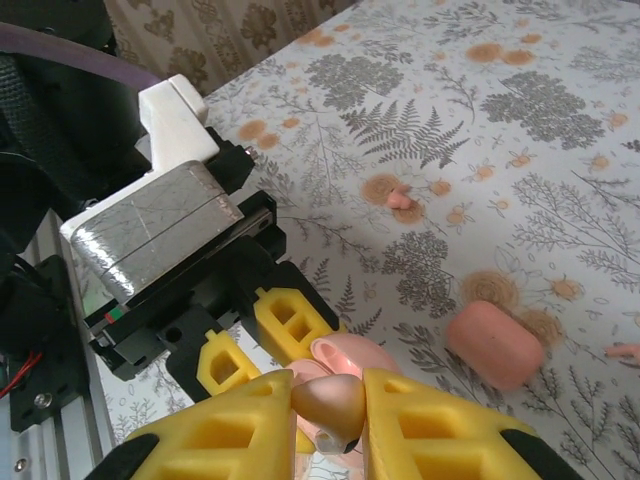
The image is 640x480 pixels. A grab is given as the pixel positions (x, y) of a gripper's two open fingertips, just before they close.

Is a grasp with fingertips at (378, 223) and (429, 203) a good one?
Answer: No

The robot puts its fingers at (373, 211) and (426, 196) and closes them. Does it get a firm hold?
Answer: Yes

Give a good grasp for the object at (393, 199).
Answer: [[379, 207], [418, 195]]

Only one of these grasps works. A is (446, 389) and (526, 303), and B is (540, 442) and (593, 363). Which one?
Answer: A

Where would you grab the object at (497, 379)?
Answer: [[458, 380], [523, 317]]

